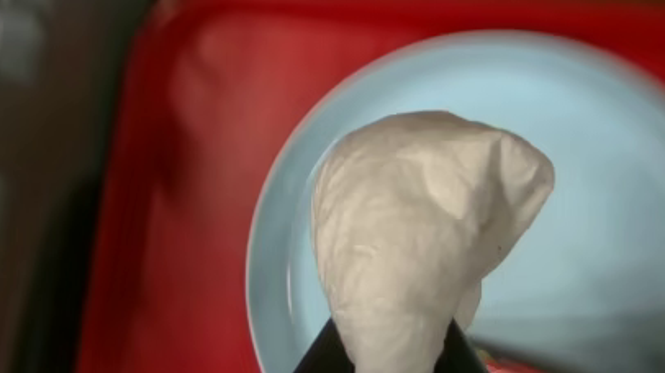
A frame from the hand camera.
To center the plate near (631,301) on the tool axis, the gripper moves 8.1 centimeters to the right and 5.9 centimeters down.
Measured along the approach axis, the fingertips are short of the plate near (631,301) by 6.6 centimeters.
